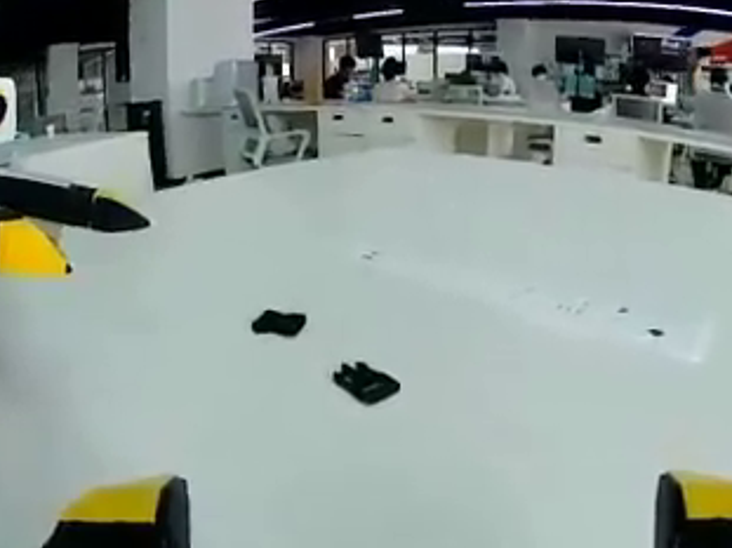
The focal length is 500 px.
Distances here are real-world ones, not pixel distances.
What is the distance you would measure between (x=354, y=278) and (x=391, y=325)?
0.078 metres

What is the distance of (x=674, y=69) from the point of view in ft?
12.232

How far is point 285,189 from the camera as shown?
2.223 ft

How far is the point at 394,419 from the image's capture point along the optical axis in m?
0.209

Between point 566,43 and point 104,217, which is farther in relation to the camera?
point 566,43

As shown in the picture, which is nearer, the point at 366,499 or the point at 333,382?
the point at 366,499

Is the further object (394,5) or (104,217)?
(394,5)

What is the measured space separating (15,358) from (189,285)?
0.146m

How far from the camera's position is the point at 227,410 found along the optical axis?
21.8 cm

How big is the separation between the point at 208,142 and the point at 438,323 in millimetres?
4770

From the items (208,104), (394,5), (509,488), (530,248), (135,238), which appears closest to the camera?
(509,488)

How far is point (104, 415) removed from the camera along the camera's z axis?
0.211 meters

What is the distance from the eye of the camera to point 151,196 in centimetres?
68.0

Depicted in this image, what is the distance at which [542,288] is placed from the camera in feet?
1.082

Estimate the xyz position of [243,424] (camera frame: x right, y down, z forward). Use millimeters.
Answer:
(-55, 66, 209)

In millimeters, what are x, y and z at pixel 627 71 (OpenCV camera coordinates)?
(2508, -1997, 4060)

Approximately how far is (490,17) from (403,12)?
0.918 meters

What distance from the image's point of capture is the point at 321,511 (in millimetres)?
161

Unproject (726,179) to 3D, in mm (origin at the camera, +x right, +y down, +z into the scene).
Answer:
(3070, -818, 3382)

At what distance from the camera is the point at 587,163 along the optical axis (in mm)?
1994

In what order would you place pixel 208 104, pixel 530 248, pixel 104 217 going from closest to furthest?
pixel 104 217
pixel 530 248
pixel 208 104

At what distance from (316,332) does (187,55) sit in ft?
15.868

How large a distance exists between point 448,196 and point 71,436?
50.1cm
